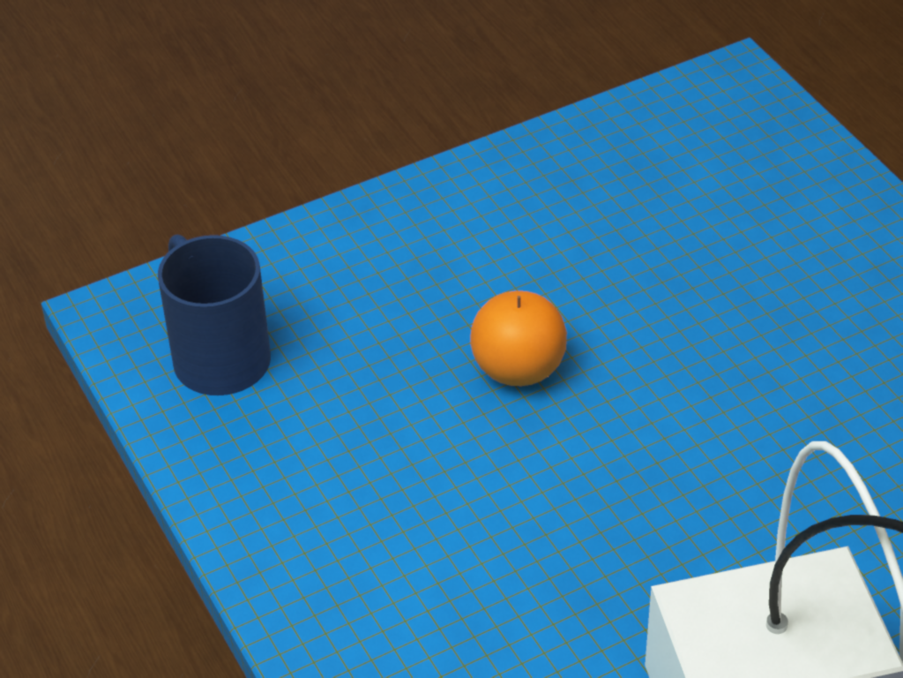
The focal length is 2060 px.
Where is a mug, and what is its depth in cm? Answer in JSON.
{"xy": [219, 330], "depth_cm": 143.7}
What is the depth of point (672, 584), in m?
1.250
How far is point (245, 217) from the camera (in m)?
2.600
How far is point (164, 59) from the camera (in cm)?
282.5
